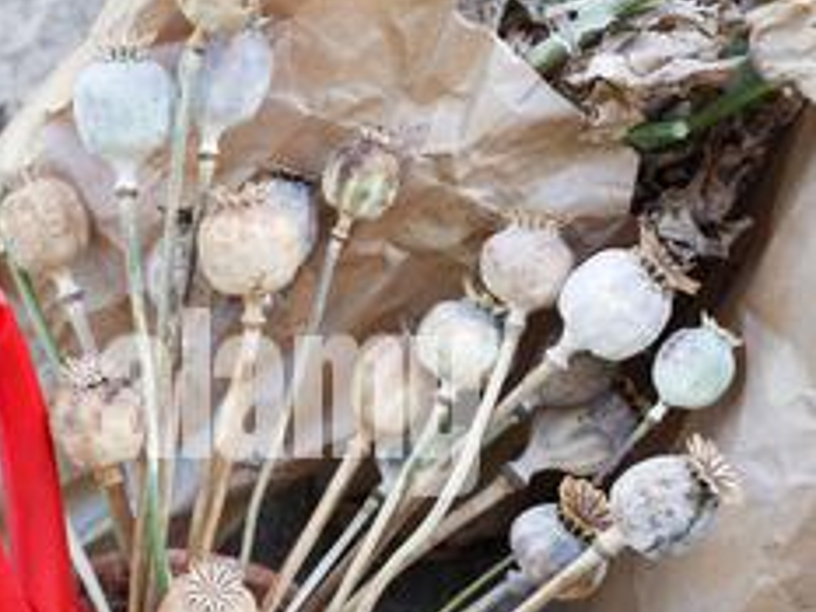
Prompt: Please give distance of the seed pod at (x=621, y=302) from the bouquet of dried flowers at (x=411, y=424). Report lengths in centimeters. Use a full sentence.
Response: In the real scene, the seed pod at (x=621, y=302) and the bouquet of dried flowers at (x=411, y=424) are separated by 8.4 centimeters, point to point.

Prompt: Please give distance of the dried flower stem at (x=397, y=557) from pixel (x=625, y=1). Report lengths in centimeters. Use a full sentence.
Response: In the real scene, the dried flower stem at (x=397, y=557) and pixel (x=625, y=1) are separated by 17.7 centimeters, point to point.

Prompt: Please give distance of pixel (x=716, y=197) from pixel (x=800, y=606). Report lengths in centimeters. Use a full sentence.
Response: In the real scene, pixel (x=716, y=197) and pixel (x=800, y=606) are separated by 12.8 centimeters, point to point.

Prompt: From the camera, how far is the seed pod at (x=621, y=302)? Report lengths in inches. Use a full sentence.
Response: The seed pod at (x=621, y=302) is at a depth of 33.7 inches.

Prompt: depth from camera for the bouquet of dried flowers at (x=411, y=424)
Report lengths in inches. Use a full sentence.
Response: The camera is separated from the bouquet of dried flowers at (x=411, y=424) by 35.6 inches.

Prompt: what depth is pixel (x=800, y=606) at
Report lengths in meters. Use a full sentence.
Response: The distance between the lens and pixel (x=800, y=606) is 0.880 meters.

